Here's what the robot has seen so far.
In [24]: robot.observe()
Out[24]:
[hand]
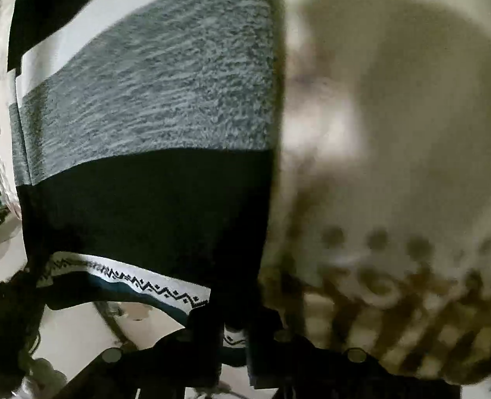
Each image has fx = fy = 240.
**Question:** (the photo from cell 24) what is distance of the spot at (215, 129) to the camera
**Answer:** 0.102 m.

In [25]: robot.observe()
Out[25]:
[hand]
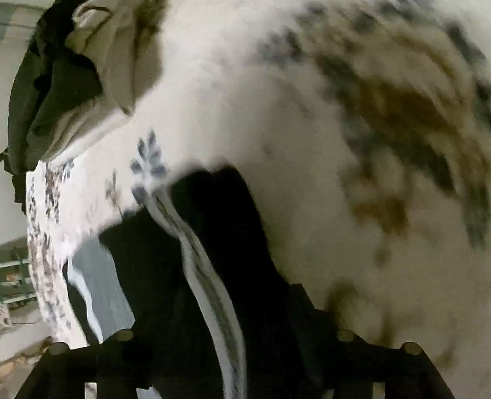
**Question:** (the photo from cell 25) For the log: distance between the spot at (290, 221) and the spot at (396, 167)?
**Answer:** 0.086 m.

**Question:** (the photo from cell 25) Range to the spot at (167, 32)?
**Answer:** 0.221 m.

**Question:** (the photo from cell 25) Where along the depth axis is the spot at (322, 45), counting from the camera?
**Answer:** 0.151 m.

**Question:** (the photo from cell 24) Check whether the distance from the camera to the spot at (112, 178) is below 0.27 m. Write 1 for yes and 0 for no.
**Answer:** 1

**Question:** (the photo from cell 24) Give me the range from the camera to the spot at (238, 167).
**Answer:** 0.104 m.

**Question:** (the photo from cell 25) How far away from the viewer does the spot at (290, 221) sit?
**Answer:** 0.172 m.

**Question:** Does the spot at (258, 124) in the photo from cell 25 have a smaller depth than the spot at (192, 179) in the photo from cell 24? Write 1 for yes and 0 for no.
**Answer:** 0

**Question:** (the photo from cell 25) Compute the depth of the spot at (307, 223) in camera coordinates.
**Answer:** 0.166 m.

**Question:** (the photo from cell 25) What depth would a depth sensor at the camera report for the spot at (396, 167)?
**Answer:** 0.134 m.

